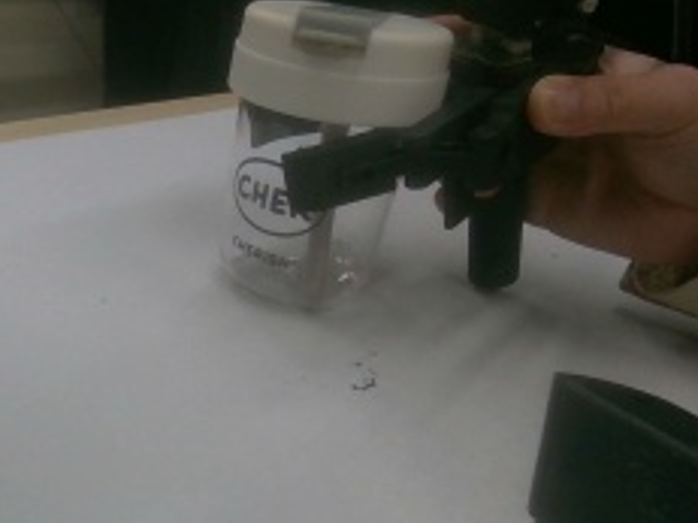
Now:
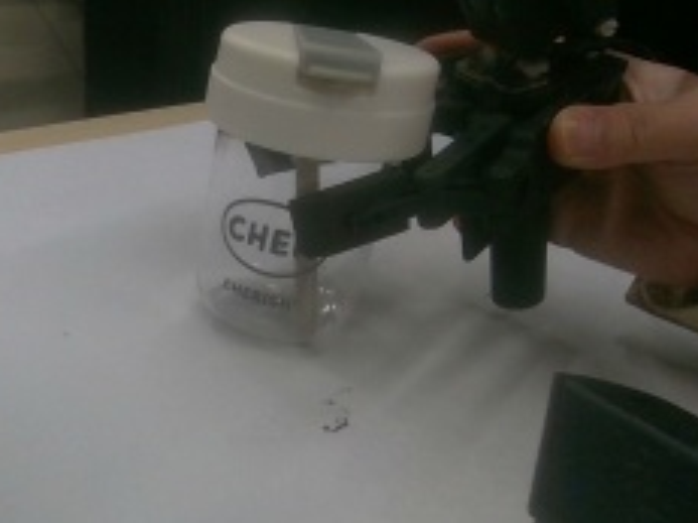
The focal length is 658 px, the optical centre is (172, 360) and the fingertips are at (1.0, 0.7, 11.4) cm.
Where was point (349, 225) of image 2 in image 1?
[338, 180]
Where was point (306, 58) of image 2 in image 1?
[300, 22]
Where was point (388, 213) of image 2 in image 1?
[376, 170]
